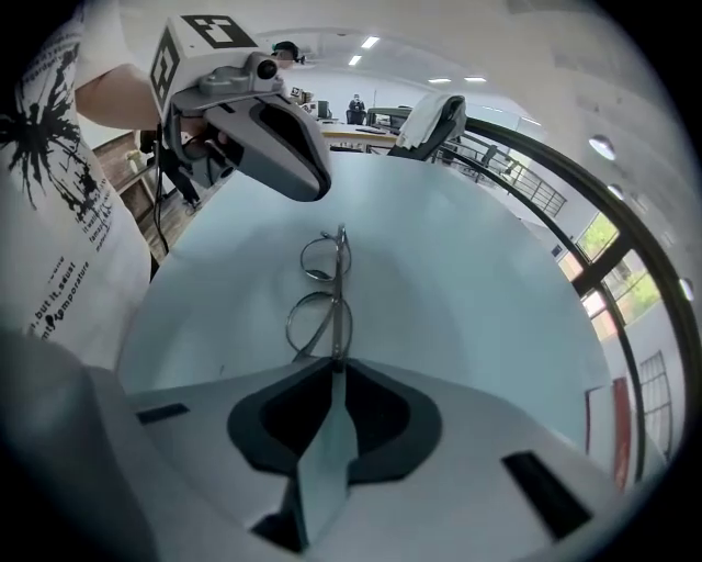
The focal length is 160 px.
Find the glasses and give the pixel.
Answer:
[339,290]

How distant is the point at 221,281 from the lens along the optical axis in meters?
0.15

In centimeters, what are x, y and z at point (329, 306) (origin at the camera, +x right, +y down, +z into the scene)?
(-1.3, 2.5, 14.6)

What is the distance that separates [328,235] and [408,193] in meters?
0.23

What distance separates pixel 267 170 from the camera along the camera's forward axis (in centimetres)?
9.8

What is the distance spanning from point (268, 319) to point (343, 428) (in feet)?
0.34

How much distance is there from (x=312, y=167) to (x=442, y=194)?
362 millimetres

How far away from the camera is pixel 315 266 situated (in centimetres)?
17.3

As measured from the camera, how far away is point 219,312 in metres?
0.13

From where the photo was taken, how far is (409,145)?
75.8 cm

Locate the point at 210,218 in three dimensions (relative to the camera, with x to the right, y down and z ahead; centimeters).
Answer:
(-22.4, -10.0, 22.2)

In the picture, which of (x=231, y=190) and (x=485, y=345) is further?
(x=231, y=190)

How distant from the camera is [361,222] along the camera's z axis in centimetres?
23.0

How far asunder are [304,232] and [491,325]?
248mm

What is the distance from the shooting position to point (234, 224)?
0.21m

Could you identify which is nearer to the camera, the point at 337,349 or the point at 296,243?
the point at 337,349

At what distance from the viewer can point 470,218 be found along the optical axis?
0.28 m

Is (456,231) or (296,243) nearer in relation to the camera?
(296,243)
